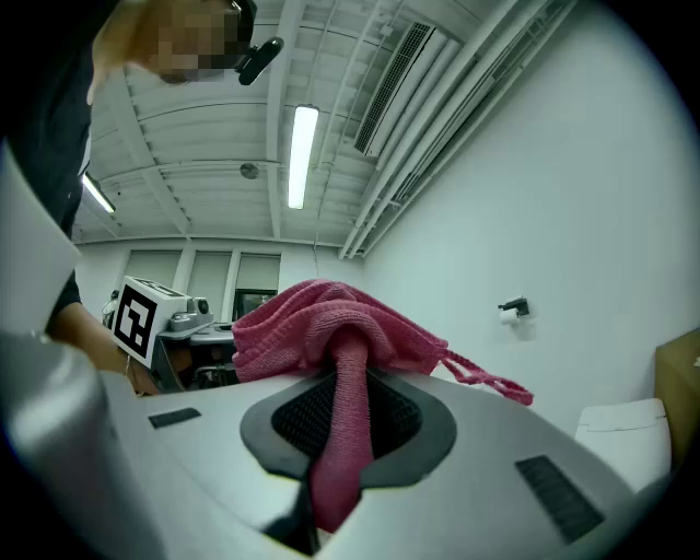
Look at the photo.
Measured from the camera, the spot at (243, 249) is 255 cm away.
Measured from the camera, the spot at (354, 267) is 308 cm away.
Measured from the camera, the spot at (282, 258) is 271 cm away.
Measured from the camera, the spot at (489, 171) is 91 cm away.
